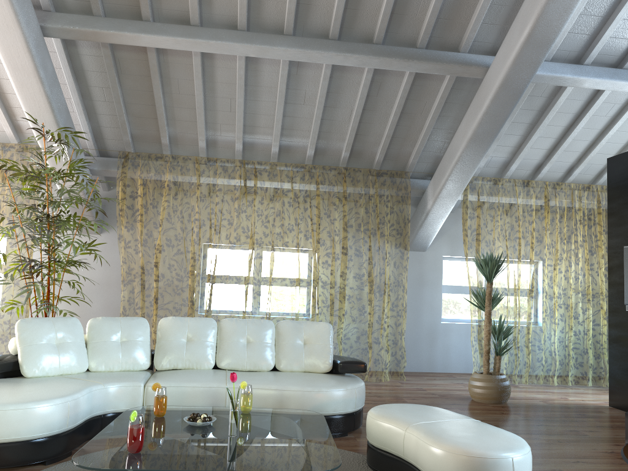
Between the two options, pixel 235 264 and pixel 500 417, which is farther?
pixel 235 264

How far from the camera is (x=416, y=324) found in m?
7.47

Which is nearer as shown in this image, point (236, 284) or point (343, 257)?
point (236, 284)

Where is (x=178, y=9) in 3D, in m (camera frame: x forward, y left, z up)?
(4.90, 1.22, 2.03)

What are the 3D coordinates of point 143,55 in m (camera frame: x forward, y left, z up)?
(5.33, 1.67, 1.76)

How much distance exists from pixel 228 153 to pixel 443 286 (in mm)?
3530

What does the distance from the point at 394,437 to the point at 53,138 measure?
400 centimetres

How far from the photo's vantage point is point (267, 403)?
12.8 feet

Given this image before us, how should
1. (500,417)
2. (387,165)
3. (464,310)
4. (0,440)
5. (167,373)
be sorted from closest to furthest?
(0,440)
(167,373)
(500,417)
(387,165)
(464,310)

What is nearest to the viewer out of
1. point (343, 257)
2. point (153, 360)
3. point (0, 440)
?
point (0, 440)

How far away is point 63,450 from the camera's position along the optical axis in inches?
127

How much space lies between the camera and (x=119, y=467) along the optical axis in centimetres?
228

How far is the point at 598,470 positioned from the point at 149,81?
5142 millimetres

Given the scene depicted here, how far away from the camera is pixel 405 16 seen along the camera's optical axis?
500 centimetres

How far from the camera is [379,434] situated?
126 inches

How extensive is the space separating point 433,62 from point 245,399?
357 centimetres

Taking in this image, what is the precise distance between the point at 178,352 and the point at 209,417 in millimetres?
1349

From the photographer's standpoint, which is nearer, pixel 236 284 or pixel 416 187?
pixel 416 187

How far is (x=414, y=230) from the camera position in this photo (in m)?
7.17

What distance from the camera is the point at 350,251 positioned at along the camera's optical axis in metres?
12.3

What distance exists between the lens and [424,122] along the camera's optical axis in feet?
20.4

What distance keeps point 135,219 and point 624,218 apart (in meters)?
10.2

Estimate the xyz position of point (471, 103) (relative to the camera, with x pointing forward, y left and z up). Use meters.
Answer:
(5.52, -1.60, 1.34)
